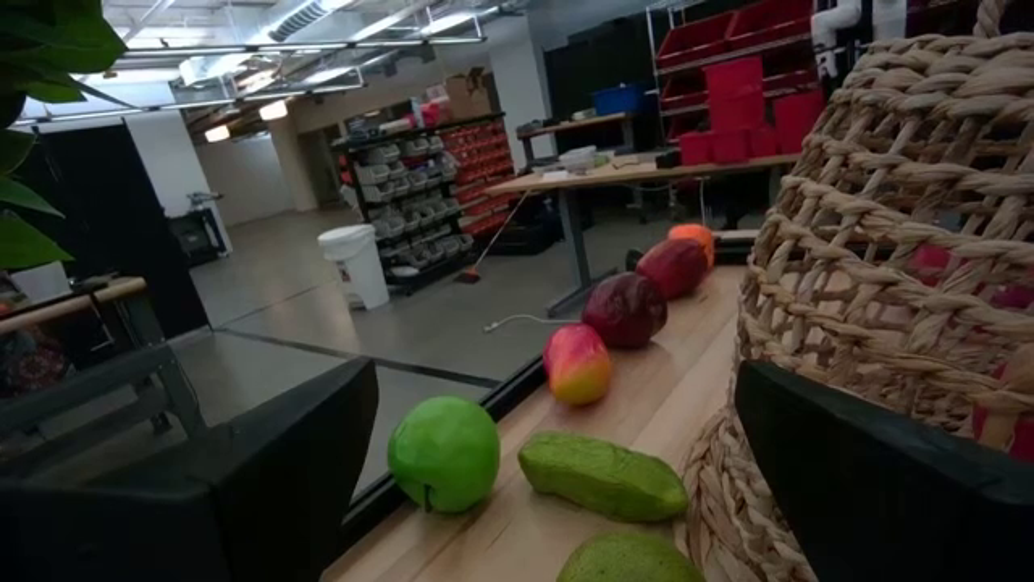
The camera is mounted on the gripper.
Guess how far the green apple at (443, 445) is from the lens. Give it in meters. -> 0.361 meters.
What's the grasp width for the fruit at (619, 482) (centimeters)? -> 4.4 centimeters.
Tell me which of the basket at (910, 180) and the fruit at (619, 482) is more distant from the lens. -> The fruit.
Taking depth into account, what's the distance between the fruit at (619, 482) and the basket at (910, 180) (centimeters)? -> 22.7 centimeters.
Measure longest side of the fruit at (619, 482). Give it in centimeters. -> 11.6 centimeters.
